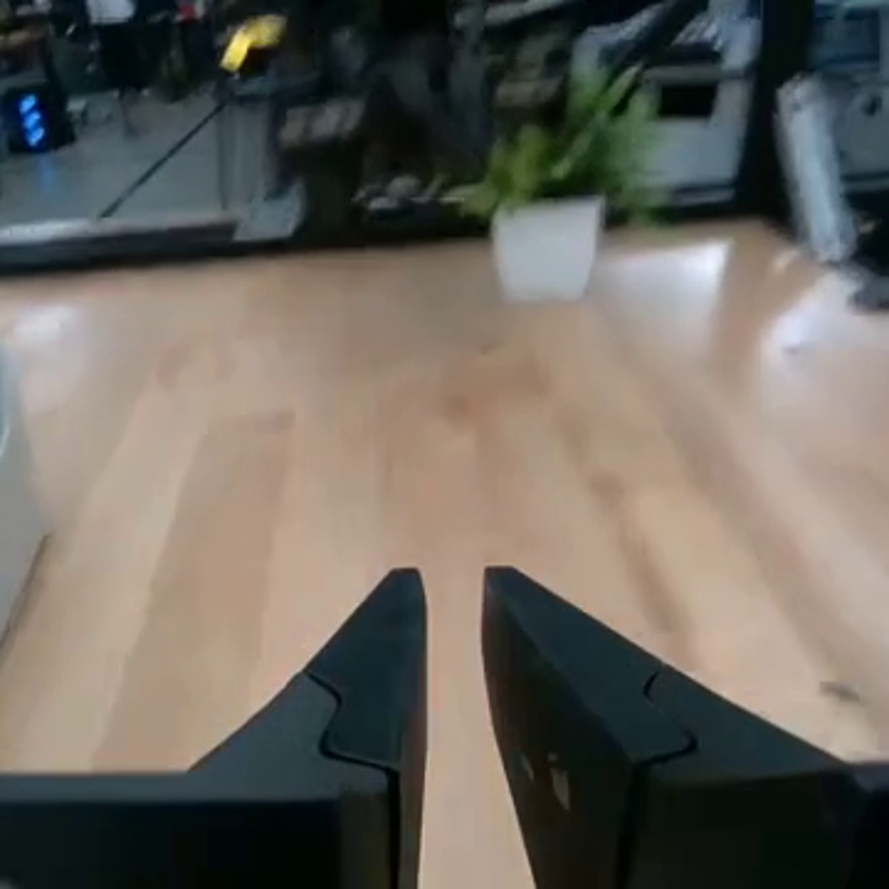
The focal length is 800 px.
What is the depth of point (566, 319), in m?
0.528
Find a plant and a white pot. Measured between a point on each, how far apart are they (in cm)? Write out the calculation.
Plant: pixel (576, 159), depth ≈ 48.2 cm
White pot: pixel (544, 233), depth ≈ 50.9 cm
Gap in the image plane ≈ 4.0 cm
Depth gap = 50.9 − 48.2 = 2.7 cm
Straight-line distance = √(gap in the image plane² + depth gap²) = √(4.0² + 2.7²) = 4.8 cm
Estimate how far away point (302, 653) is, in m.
0.289
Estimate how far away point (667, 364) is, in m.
0.463
